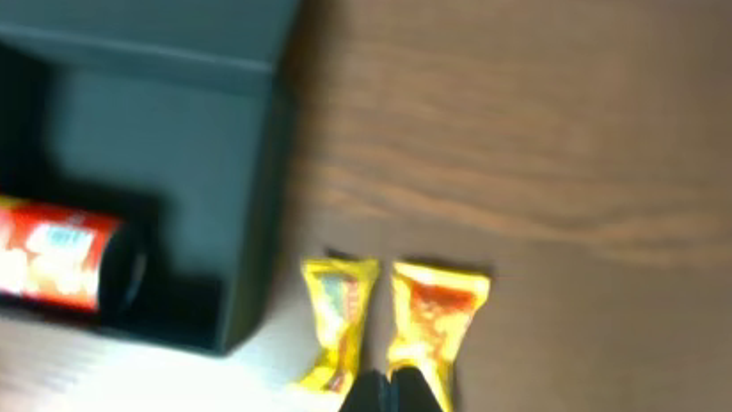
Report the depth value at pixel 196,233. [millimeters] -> It's roughly 439 mm from the lens.
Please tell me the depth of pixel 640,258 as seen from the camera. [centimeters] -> Pixel 640,258 sits about 42.0 cm away.
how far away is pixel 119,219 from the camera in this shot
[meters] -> 0.443 m.
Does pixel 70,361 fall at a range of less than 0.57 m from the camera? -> yep
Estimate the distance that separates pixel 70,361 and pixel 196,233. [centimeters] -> It's about 13.8 cm.
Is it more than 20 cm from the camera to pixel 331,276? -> yep
